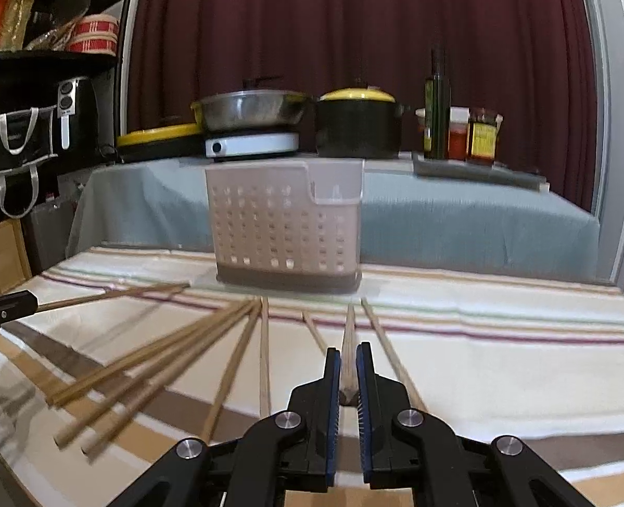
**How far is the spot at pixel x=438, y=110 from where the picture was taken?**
60.3 cm or so.

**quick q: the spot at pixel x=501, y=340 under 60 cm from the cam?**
yes

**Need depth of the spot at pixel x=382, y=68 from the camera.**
Its depth is about 91.4 cm.

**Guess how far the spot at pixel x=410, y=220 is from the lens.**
Approximately 53.4 cm.

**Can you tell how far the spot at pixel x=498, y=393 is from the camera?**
It's roughly 19.1 cm from the lens.

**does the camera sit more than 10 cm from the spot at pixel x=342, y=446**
yes

